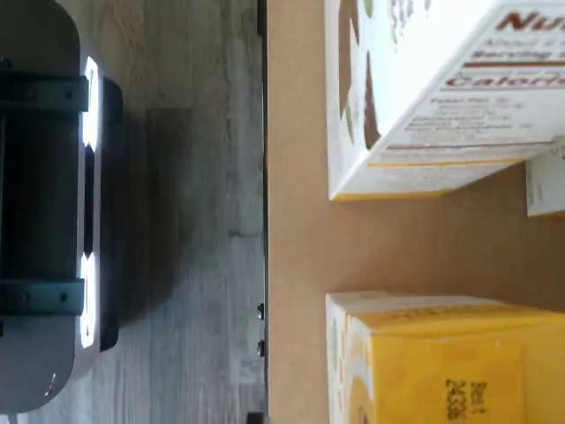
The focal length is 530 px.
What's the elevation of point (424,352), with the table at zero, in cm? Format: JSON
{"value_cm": 13.4}
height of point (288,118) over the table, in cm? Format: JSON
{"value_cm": 0.0}
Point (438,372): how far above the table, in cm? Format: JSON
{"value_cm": 13.5}
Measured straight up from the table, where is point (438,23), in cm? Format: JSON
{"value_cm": 17.8}
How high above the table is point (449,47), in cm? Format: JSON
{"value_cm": 18.0}
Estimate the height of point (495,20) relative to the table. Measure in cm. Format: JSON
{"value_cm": 19.0}
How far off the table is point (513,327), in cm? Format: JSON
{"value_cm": 13.3}
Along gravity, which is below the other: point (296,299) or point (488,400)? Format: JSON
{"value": "point (296,299)"}
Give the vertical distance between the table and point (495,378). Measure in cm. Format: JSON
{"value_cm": 13.5}
